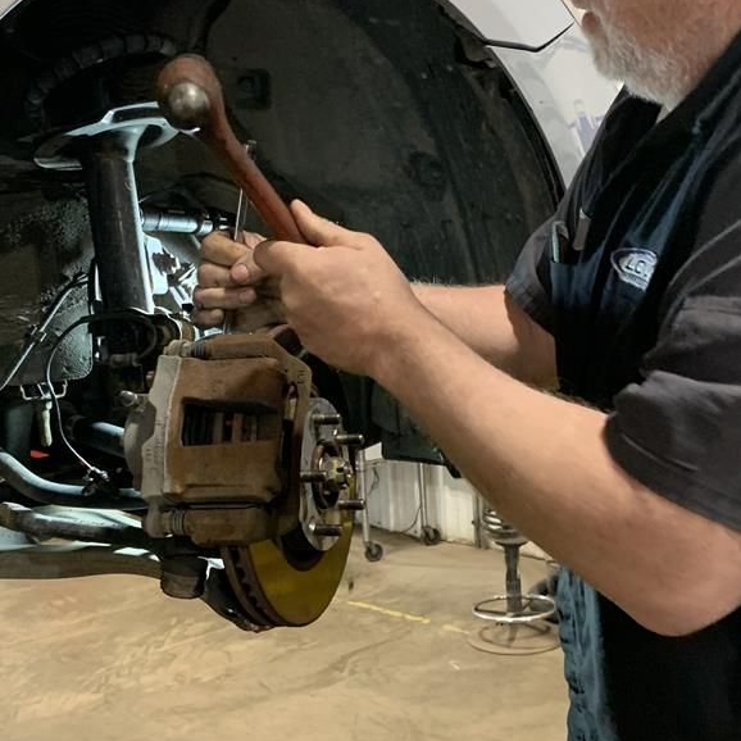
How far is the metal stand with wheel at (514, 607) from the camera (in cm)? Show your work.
Edges: (490, 509), (494, 653)
Real span ~ 34.0 cm
Span in pixels = sqrt((494 - 490)**2 + (653 - 509)**2) = 144 px
Focal length ~ 1120 px
Distance = focal length * real span / span in pixels = 1120 * 34.0 / 144 = 264.4 cm
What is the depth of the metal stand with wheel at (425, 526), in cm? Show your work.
Edges: (417, 466), (434, 545)
Real span ~ 25.4 cm
Span in pixels = sqrt((434 - 417)**2 + (545 - 466)**2) = 81 px
Distance = focal length * real span / span in pixels = 1120 * 25.4 / 81 = 351.2 cm
